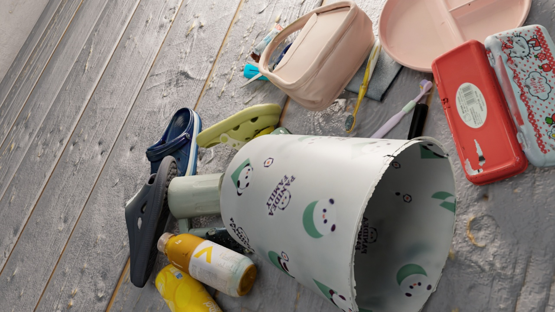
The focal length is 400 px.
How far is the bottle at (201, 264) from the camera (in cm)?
69.3
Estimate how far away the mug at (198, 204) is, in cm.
76.3
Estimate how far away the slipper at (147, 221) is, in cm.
78.0
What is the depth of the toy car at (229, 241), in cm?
71.9
